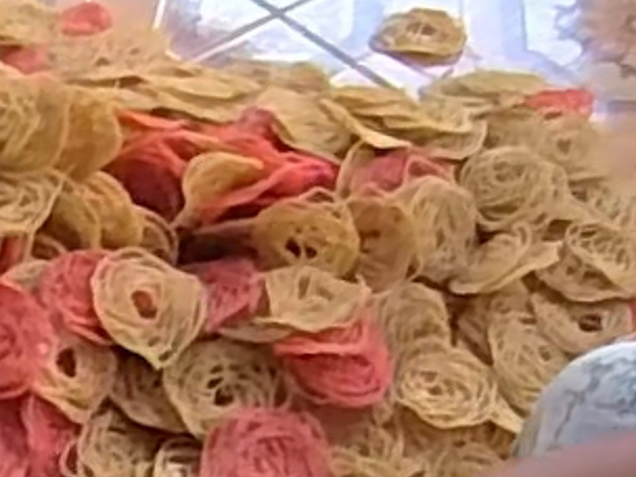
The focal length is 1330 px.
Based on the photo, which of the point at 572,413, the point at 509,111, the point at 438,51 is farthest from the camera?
the point at 438,51

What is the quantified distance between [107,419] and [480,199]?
0.27 meters

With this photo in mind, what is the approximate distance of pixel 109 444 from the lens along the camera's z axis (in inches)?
26.64

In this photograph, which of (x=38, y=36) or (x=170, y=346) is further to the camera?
(x=38, y=36)

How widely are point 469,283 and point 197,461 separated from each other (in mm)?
196

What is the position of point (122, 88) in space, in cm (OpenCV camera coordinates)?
(-12.4, -9.5, 85.5)

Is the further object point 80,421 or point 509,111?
point 509,111

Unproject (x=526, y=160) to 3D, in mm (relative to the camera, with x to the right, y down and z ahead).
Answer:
(130, -49, 825)

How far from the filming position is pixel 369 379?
70.2 centimetres

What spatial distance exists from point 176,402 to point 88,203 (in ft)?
0.41

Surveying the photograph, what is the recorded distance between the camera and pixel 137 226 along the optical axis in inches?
29.23

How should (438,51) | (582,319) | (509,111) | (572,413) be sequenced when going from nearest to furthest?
(572,413)
(582,319)
(509,111)
(438,51)

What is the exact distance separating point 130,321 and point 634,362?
25.6 centimetres

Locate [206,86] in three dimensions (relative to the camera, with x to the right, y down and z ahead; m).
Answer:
(-0.074, -0.101, 0.887)

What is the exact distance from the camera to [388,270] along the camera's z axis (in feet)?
2.49

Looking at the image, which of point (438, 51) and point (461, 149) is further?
point (438, 51)

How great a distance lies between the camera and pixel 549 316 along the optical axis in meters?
0.77

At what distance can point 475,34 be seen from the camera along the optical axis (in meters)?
1.00

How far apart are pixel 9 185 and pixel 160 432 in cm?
15.5

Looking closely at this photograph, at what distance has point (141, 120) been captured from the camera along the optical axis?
0.80 meters

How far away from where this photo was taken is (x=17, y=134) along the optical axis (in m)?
0.72

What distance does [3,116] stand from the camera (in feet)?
2.40

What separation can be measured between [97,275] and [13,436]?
0.316 feet
